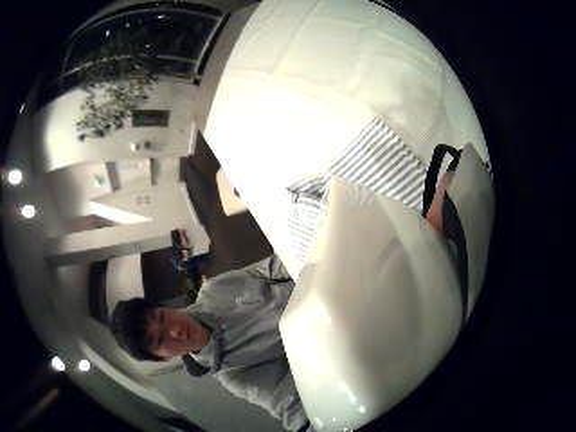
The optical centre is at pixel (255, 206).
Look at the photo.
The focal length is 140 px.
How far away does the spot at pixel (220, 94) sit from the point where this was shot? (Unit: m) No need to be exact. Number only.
0.53

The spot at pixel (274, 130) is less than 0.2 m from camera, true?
no

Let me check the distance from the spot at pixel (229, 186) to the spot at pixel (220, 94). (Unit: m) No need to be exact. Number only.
0.73

